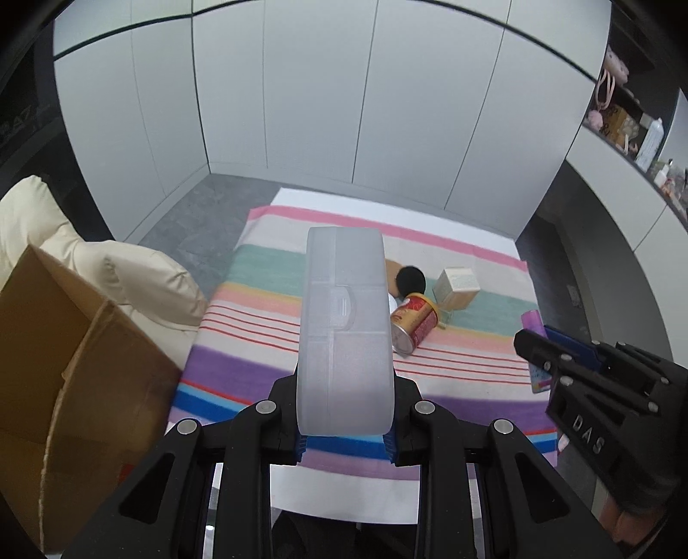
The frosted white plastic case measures 3 centimetres across.
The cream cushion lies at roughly 31 centimetres from the camera.
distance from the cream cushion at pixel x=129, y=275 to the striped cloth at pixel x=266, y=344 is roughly 25 centimetres
